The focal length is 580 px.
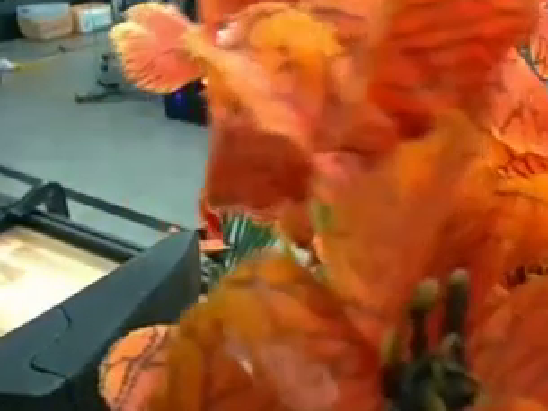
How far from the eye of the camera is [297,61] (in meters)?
0.073

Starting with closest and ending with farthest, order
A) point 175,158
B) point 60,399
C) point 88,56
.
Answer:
point 60,399, point 175,158, point 88,56

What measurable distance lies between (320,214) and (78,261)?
647mm

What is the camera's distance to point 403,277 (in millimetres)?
71

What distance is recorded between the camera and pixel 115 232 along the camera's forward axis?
2.489m

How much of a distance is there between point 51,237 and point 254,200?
0.700 meters

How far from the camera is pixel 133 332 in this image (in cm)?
7.6

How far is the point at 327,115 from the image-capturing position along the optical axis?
72 mm

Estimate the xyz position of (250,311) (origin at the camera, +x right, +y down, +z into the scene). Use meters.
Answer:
(-0.003, 0.012, 0.071)

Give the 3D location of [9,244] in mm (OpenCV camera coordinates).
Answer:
(-312, 46, 716)

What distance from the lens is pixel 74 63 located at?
5.012 metres

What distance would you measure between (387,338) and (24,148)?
11.893 ft

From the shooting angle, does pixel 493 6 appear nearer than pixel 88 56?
Yes

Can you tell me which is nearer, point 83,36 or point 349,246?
point 349,246

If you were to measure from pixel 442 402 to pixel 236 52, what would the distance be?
5.0 centimetres

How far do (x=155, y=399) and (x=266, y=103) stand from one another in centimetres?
3.8

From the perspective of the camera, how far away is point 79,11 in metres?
5.470

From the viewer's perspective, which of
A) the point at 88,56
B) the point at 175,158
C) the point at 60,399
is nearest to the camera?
the point at 60,399

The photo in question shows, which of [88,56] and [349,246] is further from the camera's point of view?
[88,56]

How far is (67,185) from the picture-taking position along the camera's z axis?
9.608 feet

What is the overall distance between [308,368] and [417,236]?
0.067 ft

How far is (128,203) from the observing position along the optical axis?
2727 millimetres

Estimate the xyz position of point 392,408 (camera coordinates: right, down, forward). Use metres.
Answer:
(0.014, 0.024, 0.071)
